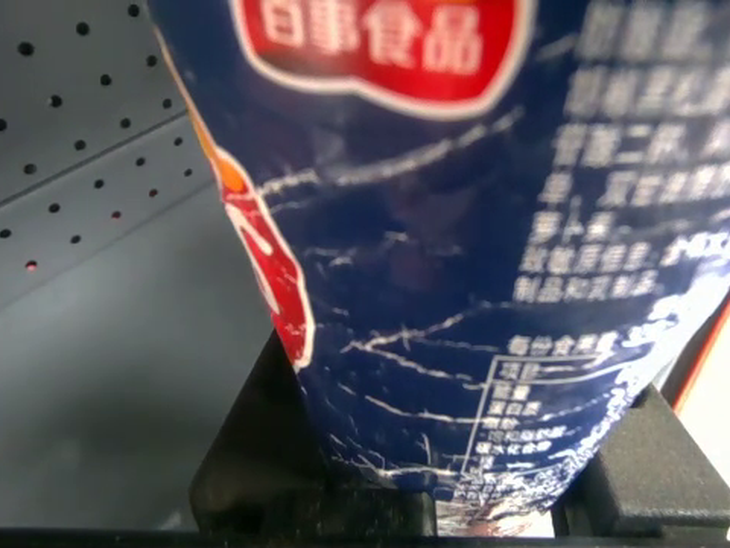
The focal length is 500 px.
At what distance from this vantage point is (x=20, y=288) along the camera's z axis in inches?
10.80

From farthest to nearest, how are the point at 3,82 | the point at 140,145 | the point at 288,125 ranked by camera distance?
1. the point at 140,145
2. the point at 3,82
3. the point at 288,125

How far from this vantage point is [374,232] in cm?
4.2

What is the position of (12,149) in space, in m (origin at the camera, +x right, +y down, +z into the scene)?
(-0.161, -0.057, 0.236)

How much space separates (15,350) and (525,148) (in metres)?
0.329

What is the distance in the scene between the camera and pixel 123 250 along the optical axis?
0.311 meters

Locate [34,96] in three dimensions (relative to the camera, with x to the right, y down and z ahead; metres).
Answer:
(-0.148, -0.079, 0.230)

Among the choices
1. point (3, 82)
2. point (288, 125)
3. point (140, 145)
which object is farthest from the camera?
point (140, 145)

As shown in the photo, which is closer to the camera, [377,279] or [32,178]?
[377,279]

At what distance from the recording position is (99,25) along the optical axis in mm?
233

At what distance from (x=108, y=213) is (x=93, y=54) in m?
0.089

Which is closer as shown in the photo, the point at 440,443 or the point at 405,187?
the point at 405,187

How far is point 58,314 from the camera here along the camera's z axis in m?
0.298

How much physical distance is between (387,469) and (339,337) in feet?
0.085

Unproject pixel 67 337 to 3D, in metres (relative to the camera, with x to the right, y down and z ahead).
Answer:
(-0.177, 0.038, 0.306)

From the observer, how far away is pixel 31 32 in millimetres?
216

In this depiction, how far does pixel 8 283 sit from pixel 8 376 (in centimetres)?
5.8

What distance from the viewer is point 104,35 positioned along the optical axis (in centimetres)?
23.7

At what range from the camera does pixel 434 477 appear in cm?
6.7

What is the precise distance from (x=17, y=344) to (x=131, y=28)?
182 mm

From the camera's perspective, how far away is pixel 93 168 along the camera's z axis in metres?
0.270

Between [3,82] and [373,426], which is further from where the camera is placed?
[3,82]
